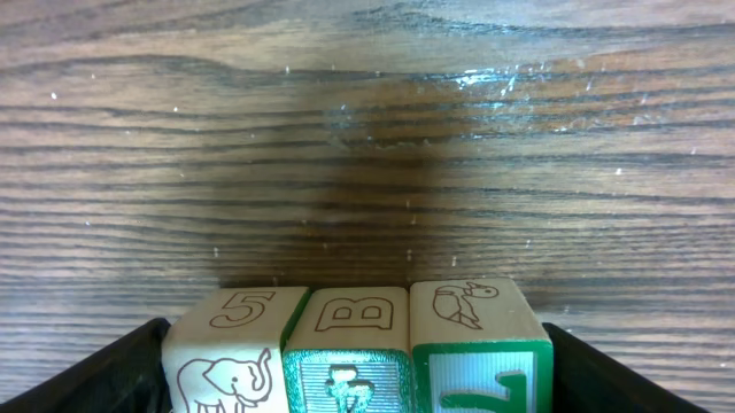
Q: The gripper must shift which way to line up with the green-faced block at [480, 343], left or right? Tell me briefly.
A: Right!
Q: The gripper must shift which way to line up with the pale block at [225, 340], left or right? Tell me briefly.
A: Left!
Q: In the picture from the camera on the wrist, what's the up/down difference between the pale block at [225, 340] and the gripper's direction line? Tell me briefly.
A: Shift 1.0 centimeters up to line up.
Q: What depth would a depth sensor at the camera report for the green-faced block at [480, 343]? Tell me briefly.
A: Looks like 7.6 centimeters.
